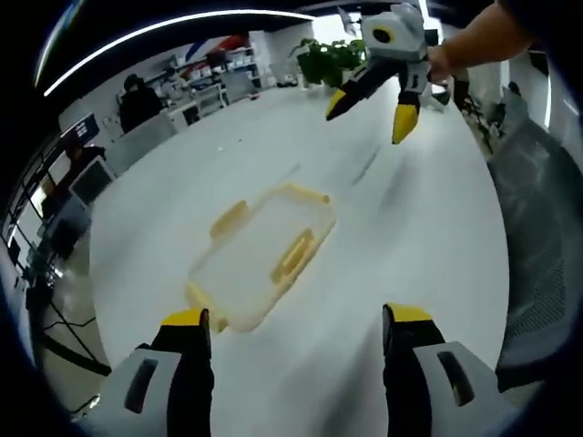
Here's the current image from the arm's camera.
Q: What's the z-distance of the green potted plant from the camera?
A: 59.6 cm
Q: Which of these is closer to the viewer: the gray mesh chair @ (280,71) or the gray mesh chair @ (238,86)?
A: the gray mesh chair @ (280,71)
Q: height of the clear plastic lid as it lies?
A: 3.3 cm
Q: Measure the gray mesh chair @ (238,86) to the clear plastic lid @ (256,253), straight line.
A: 246.1 cm
